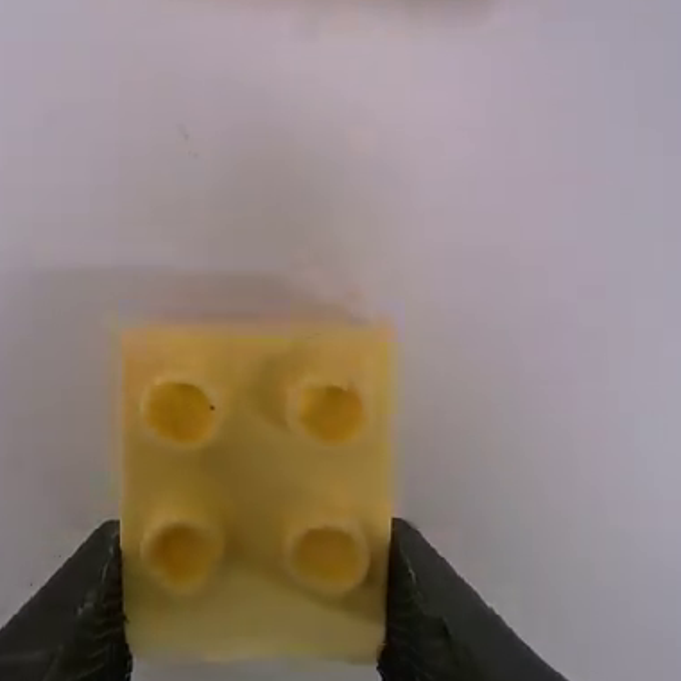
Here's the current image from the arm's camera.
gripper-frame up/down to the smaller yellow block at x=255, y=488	Up by 1.9 centimeters.
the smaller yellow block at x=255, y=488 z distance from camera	7.9 centimeters.
